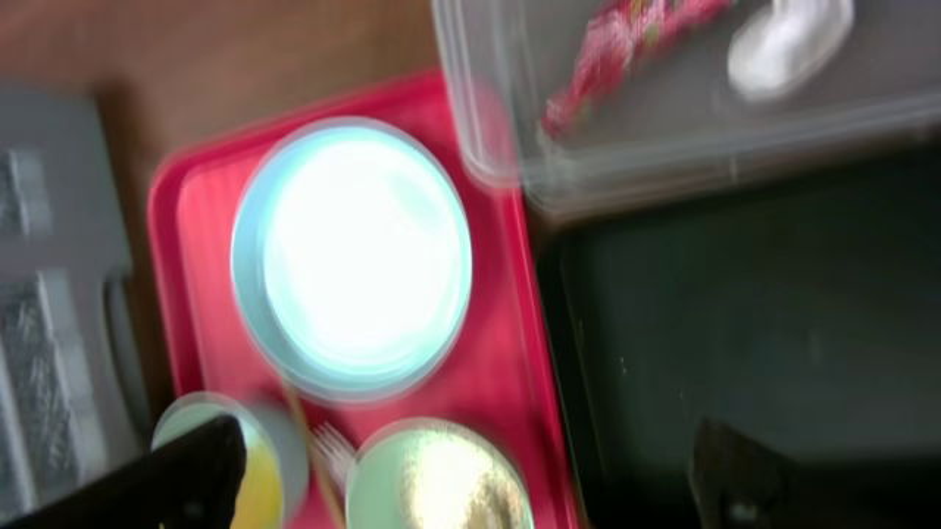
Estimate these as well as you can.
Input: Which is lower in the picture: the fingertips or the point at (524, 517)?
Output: The point at (524, 517).
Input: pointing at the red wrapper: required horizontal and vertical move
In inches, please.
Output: Right: 3.7 inches, up: 3.2 inches.
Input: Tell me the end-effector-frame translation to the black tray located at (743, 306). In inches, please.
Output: Right: 6.1 inches, down: 2.4 inches, forward: 6.4 inches.
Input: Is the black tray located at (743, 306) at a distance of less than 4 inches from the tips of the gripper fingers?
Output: No.
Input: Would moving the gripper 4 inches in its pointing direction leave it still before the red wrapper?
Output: Yes.
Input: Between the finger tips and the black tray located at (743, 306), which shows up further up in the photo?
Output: The black tray located at (743, 306).
